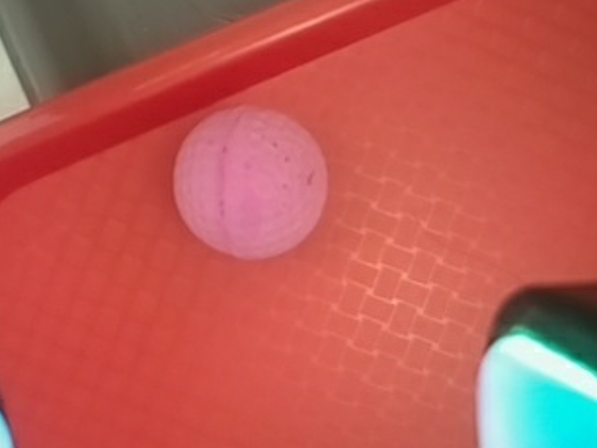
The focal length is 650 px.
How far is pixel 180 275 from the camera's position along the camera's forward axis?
0.192 meters

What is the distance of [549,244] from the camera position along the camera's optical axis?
20.3 cm

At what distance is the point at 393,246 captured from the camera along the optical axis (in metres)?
0.198

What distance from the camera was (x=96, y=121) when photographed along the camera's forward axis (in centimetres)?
17.5

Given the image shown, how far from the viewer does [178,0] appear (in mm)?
198

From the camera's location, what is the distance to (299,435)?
0.198m

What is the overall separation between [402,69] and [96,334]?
0.122m

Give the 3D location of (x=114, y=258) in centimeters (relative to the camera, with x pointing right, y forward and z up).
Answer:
(-5.4, 19.0, -1.0)

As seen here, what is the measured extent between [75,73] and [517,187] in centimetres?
14.2

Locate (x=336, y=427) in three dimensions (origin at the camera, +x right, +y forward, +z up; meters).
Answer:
(0.011, 0.199, -0.061)

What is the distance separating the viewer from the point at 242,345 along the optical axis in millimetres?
195

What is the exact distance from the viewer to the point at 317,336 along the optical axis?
0.646 ft

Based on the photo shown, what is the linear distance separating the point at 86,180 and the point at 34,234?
0.023 meters

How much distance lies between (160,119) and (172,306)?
0.182ft

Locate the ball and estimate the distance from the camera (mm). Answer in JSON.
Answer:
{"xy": [250, 184], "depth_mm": 162}
